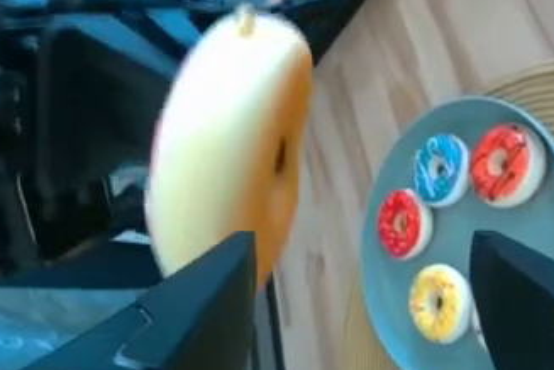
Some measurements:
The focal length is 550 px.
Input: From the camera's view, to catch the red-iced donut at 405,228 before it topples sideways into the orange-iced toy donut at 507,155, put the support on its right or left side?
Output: right
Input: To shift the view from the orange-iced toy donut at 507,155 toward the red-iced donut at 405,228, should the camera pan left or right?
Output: left
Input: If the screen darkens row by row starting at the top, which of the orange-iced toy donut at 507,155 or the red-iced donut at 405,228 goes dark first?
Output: the orange-iced toy donut
